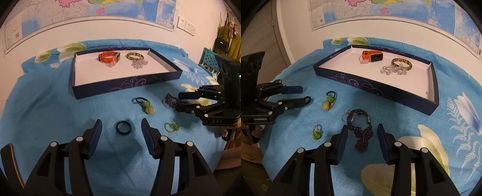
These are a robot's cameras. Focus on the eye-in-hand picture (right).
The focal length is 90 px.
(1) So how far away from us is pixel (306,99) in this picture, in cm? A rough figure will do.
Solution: 17 cm.
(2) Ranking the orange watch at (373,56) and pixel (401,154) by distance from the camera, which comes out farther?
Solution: The orange watch at (373,56).
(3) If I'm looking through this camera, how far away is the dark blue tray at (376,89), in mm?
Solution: 156 mm.
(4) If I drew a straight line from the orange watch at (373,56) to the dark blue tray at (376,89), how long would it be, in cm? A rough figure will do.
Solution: 13 cm.
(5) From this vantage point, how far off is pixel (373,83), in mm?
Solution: 150 mm.
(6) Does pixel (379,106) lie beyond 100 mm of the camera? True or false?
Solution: True.
